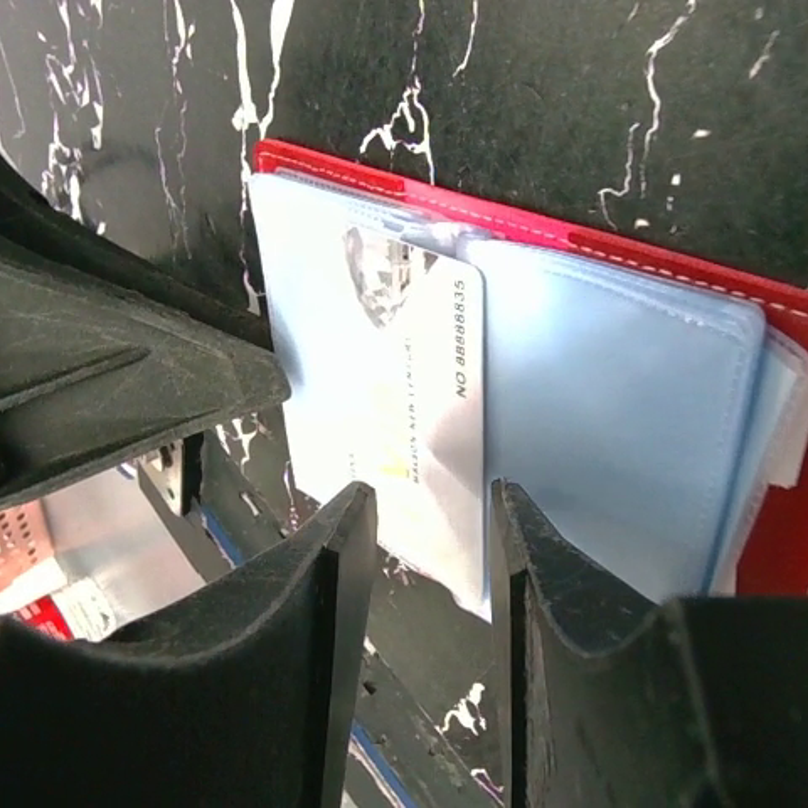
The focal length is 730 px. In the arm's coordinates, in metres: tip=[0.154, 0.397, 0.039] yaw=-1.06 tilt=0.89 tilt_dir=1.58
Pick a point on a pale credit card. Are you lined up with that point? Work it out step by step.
Pale credit card: pixel (425, 389)
Going straight down, the gripper lands at: (472, 473)
Error right in the image ≈ -0.015 m
Error up in the image ≈ 0.015 m
Image right, in the arm's axes = (cos(yaw), sin(yaw)) = (cos(-1.06), sin(-1.06)) = (0.489, -0.872)
Image up, in the arm's axes = (-sin(yaw), cos(yaw)) = (0.872, 0.489)
Move = error right * image right + error up * image up = -0.015 * (0.489, -0.872) + 0.015 * (0.872, 0.489) = (0.006, 0.020) m
New position = tip + move = (0.154, 0.397) + (0.006, 0.020) = (0.160, 0.417) m
Distance to move = sqrt(0.006^2 + 0.020^2) = 0.021 m
Lined up (within 0.02 m)? 0.021 >= 0.02, so no
